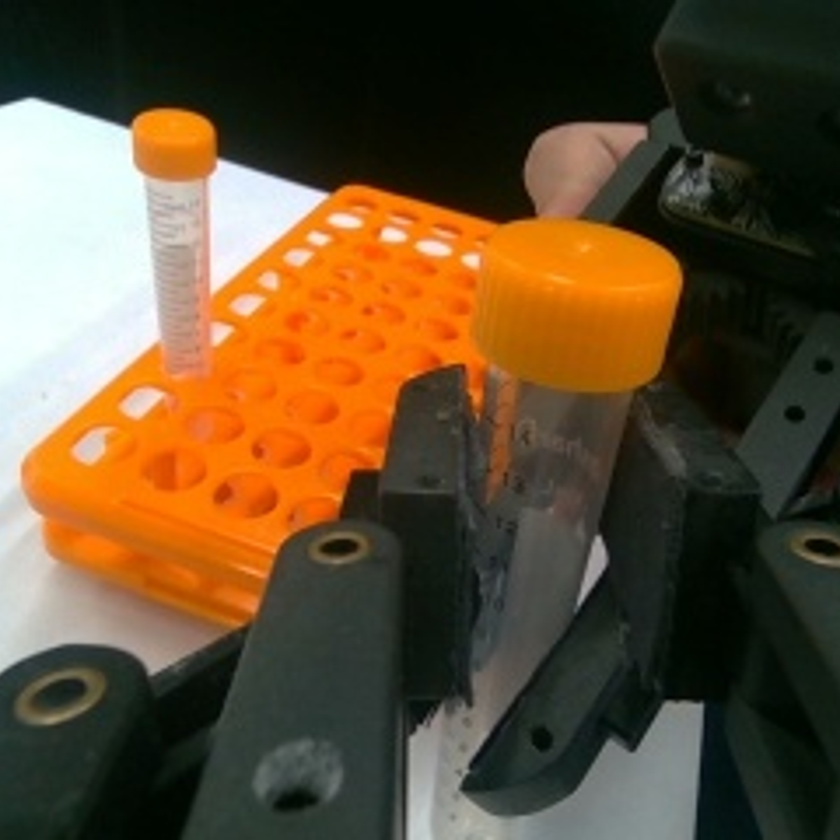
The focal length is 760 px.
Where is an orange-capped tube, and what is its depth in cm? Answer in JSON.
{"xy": [173, 134], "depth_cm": 19.5}
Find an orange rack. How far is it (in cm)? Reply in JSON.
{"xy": [173, 481], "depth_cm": 22.4}
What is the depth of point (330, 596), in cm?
6.5
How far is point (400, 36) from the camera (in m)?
1.013
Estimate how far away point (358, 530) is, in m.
0.074
